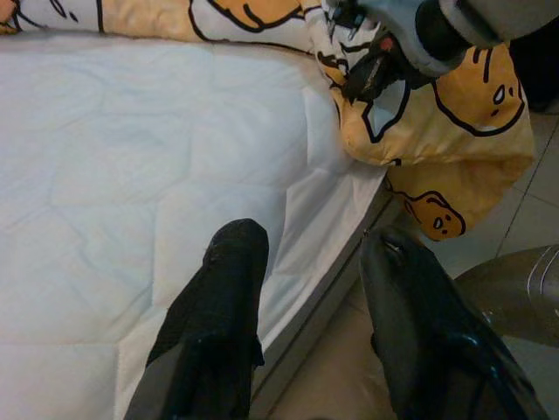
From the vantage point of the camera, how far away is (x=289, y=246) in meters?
0.352

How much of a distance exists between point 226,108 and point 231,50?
0.084 m

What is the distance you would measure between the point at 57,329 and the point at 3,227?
10.8 cm

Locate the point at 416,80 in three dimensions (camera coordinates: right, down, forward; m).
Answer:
(0.107, -0.106, 0.288)

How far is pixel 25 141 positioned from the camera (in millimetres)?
347

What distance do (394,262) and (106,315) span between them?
0.834ft

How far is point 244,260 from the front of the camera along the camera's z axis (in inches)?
3.14

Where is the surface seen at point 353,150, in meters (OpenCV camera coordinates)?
(0.068, -0.060, 0.352)

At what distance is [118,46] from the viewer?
40.7cm

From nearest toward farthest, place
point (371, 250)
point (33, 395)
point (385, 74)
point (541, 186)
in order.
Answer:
point (371, 250) → point (33, 395) → point (385, 74) → point (541, 186)

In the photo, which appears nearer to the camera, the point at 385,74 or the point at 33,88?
the point at 385,74

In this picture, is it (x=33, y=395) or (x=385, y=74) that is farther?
(x=385, y=74)

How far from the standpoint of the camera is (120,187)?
312 mm

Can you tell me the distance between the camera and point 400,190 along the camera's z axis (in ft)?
1.706

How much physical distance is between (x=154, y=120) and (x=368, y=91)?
0.205 m

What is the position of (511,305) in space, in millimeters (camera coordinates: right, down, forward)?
(231, 94, 363)

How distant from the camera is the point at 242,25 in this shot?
37.2 cm

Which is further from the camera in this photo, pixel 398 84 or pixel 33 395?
pixel 398 84

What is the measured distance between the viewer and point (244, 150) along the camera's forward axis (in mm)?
333

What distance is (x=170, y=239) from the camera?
29.6 centimetres

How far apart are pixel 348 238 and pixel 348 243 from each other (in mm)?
23

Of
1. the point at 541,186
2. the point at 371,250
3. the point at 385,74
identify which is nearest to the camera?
the point at 371,250

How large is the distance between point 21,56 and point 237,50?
10.16 inches
